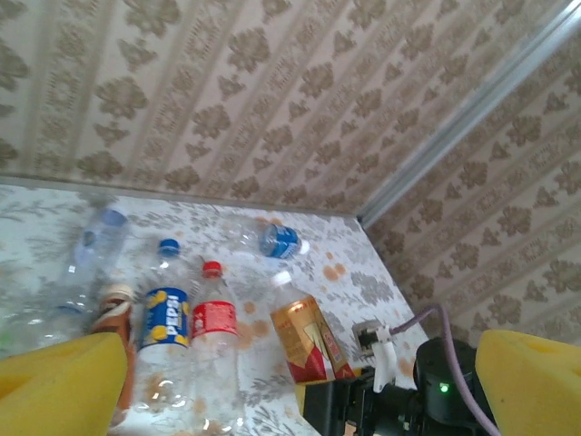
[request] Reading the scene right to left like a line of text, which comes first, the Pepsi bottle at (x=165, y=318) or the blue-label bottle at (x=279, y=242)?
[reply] The blue-label bottle
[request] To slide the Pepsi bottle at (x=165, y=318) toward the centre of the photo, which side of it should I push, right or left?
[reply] Left
